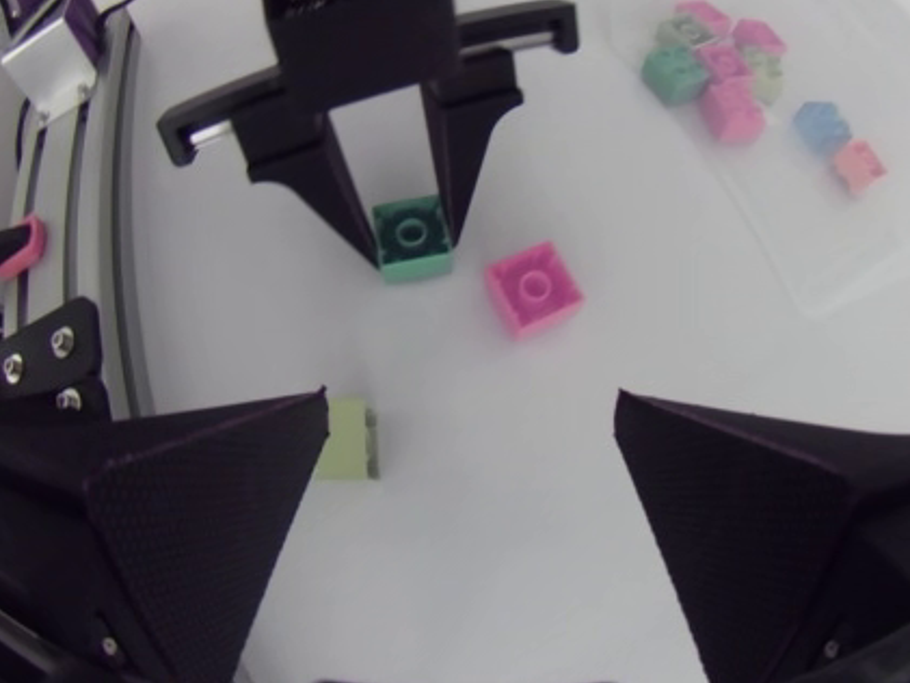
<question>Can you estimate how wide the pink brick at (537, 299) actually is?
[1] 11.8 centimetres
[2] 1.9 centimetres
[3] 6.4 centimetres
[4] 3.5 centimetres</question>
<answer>[4] 3.5 centimetres</answer>
